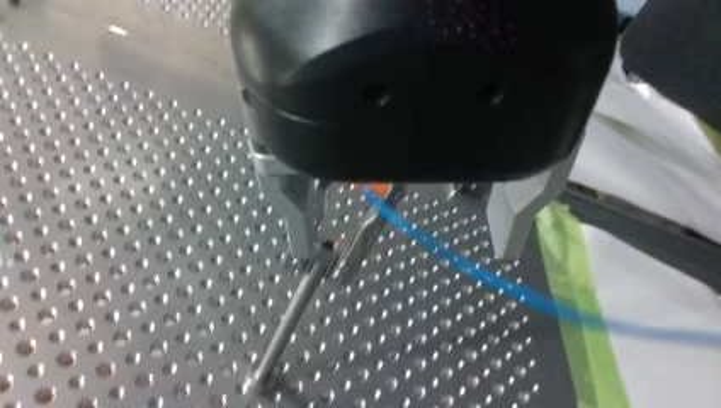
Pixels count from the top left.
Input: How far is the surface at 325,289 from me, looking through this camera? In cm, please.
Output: Approximately 35.9 cm
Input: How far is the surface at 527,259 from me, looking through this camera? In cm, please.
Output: Approximately 46.9 cm
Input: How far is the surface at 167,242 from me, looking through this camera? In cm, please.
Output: Approximately 33.8 cm
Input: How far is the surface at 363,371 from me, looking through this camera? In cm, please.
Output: Approximately 32.8 cm
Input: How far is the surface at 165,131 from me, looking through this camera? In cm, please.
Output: Approximately 40.4 cm
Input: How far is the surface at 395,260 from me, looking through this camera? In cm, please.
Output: Approximately 40.4 cm
